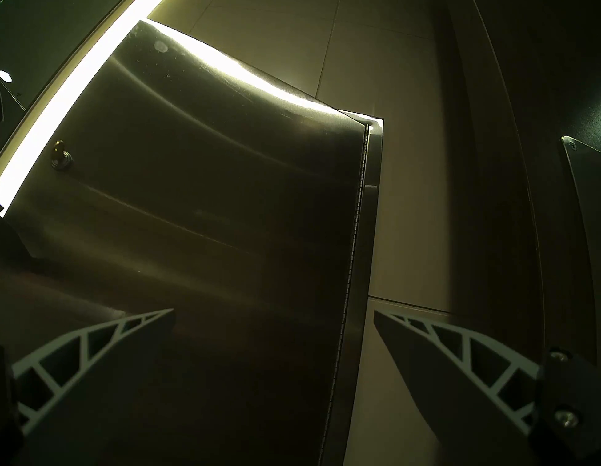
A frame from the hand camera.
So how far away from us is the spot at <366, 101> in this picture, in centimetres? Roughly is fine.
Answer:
Somewhere near 54 centimetres.
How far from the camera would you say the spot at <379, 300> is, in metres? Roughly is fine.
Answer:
Roughly 0.39 metres from the viewpoint.
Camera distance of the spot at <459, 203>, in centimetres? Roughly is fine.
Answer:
Depth: 46 centimetres.
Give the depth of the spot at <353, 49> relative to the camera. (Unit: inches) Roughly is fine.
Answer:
24 inches, roughly.
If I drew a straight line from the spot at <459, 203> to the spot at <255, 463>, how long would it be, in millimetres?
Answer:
approx 446 millimetres
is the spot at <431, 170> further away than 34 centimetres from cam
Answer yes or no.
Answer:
Yes.
